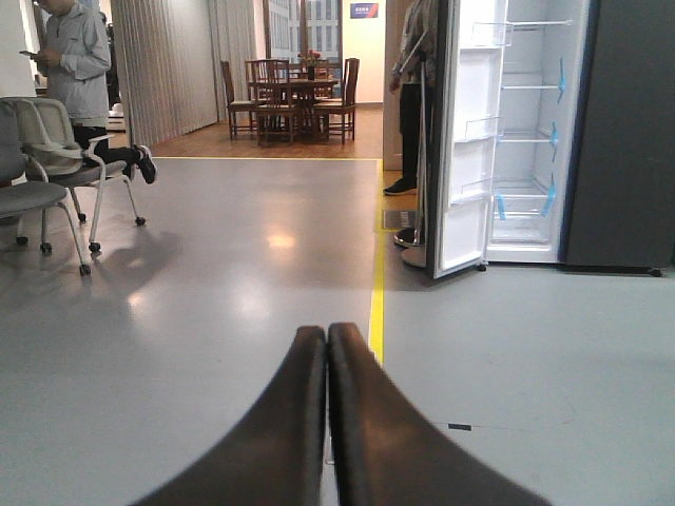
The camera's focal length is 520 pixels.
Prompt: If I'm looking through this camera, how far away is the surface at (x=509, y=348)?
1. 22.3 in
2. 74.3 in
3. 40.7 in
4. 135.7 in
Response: 2.

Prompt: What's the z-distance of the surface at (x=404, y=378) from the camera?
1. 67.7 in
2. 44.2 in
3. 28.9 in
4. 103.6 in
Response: 1.

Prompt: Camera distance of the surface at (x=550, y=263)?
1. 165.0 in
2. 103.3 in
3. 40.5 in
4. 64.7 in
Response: 2.

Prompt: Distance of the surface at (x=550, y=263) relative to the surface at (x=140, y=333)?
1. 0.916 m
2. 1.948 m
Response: 2.

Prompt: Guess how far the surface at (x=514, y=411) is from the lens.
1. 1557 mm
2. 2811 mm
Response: 1.

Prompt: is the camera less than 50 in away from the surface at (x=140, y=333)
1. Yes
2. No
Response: 2.

